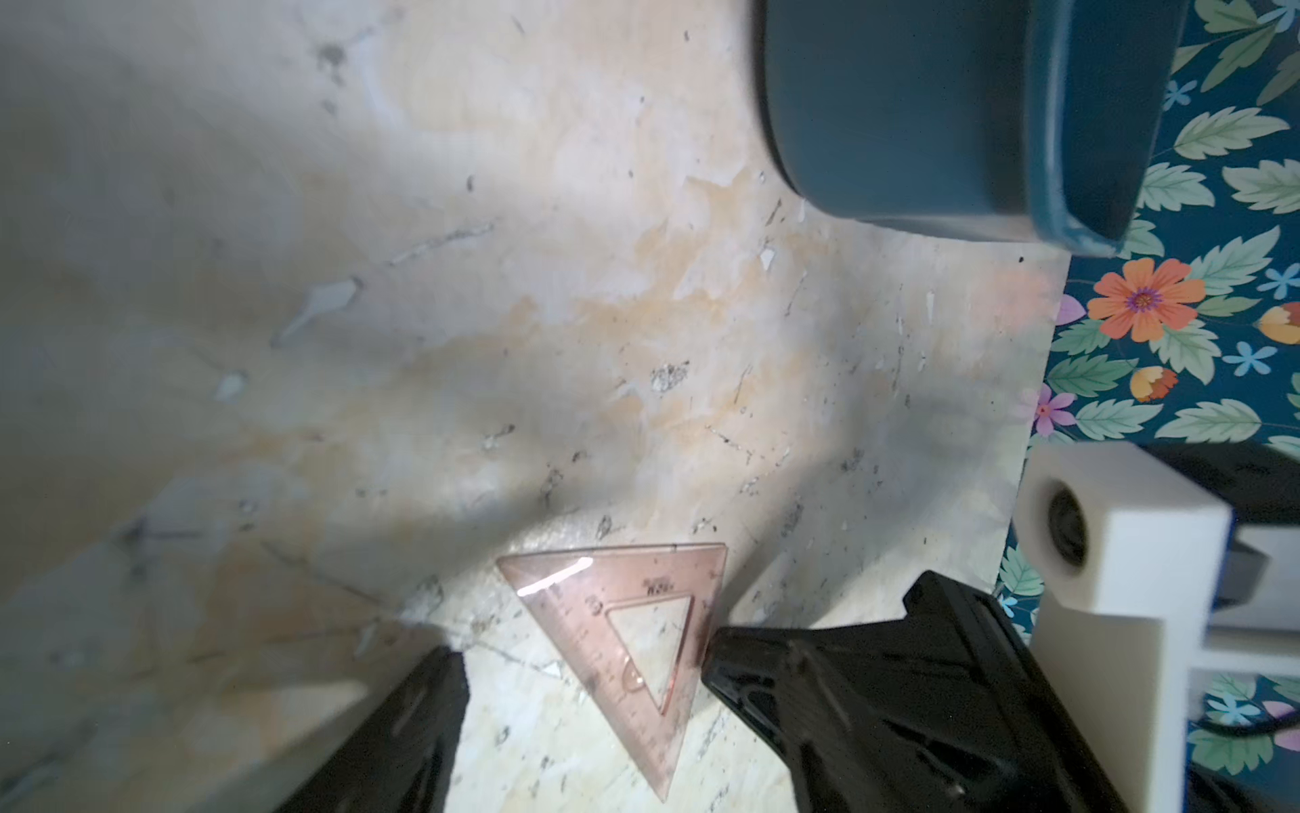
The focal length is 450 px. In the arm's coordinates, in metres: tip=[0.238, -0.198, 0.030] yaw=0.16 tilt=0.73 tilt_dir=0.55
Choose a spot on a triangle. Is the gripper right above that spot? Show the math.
Triangle: at (579, 588)
Going straight down, the gripper lands at: (570, 609)
Offset right in the picture ≈ 0.003 m
Offset up in the picture ≈ 0.004 m
Picture right, in the arm's axes = (cos(yaw), sin(yaw)) = (cos(0.16), sin(0.16)) = (0.987, 0.159)
Picture up, in the arm's axes = (-sin(yaw), cos(yaw)) = (-0.159, 0.987)
Move = offset right × picture right + offset up × picture up = 0.003 × (0.987, 0.159) + 0.004 × (-0.159, 0.987) = (0.002, 0.004) m
New position = tip + move = (0.238, -0.198) + (0.002, 0.004) = (0.240, -0.194) m
Length of the move = √(0.002² + 0.004²) = 0.004 m
Lined up (within 0.02 m)? 0.004 < 0.02, so yes
